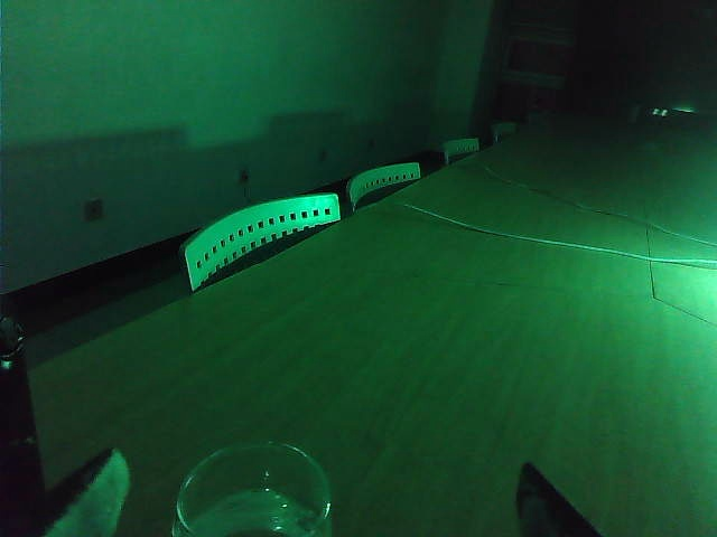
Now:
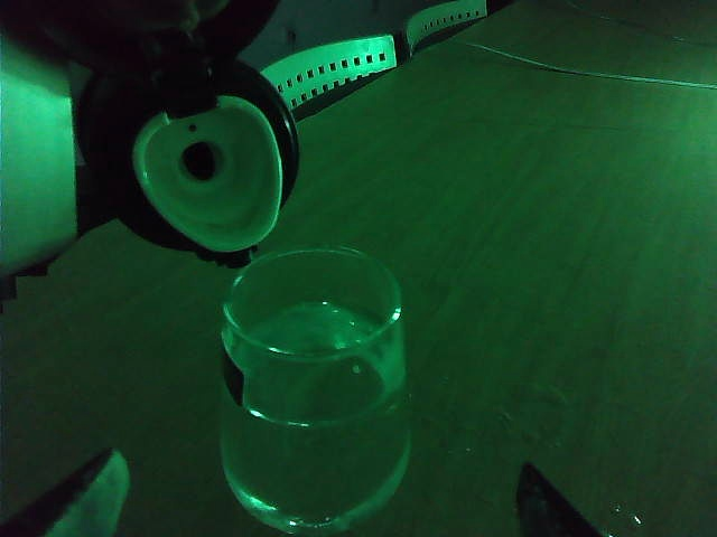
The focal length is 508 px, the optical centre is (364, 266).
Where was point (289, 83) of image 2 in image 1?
[240, 233]
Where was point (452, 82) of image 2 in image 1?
[388, 237]
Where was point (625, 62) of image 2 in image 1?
[538, 225]
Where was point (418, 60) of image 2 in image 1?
[359, 216]
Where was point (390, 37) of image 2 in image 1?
[335, 195]
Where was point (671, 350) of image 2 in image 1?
[586, 509]
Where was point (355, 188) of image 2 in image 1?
[297, 338]
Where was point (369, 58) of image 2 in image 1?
[315, 212]
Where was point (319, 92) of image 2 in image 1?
[268, 240]
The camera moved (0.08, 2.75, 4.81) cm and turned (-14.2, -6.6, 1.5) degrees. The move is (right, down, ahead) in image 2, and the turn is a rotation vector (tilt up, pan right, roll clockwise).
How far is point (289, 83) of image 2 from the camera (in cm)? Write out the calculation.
Match in image 1: (240, 233)
Lens distortion: small
With the camera's turn undone = (240, 233) rotated by (14.2, 6.6, -1.5) degrees = (294, 106)
Parallax in y = 106 − 83 = 23 px
Pixels from centre = 106 − 266 = -160 px
Depth = (focal length × move down − pixels from centre × move ahead) / parallax = (508 × 2.75 − (-160) × 4.81) / 23 = (1397 − (-769.6)) / 23 = 2166.6 / 23 = 94.2 cm
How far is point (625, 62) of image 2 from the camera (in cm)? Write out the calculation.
Match in image 1: (538, 225)
Lens distortion: small
With the camera's turn undone = (538, 225) rotated by (14.2, 6.6, -1.5) degrees = (616, 81)
Parallax in y = 81 − 62 = 19 px
Pixels from centre = 81 − 266 = -185 px
Depth = (focal length × move down − pixels from centre × move ahead) / parallax = (508 × 2.75 − (-185) × 4.81) / 19 = (1397 − (-889.85)) / 19 = 2286.85 / 19 = 120.4 cm
